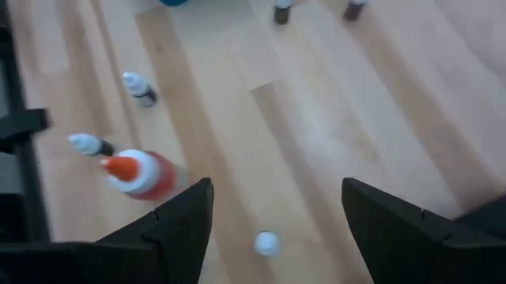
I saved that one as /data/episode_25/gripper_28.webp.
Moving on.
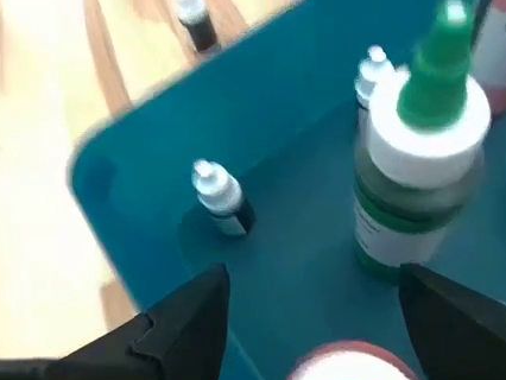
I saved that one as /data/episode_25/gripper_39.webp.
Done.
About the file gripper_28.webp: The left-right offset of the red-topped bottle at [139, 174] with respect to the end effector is 0.08 metres left.
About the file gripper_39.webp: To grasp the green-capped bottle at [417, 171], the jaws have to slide right.
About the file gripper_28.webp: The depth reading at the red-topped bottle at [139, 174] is 0.15 metres.
